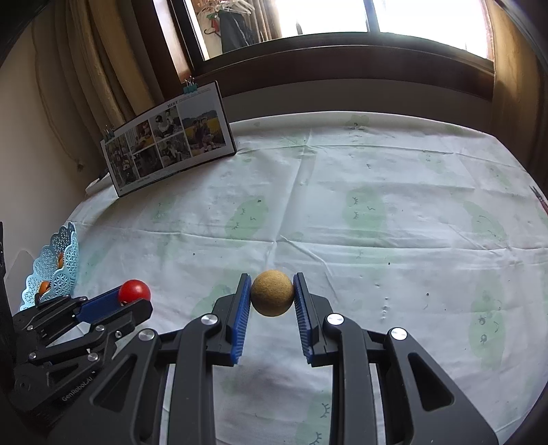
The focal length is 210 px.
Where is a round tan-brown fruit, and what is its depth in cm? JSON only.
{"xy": [272, 292], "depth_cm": 10.9}
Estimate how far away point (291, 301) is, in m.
0.11
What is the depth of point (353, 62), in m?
0.46
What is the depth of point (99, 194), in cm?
45.9
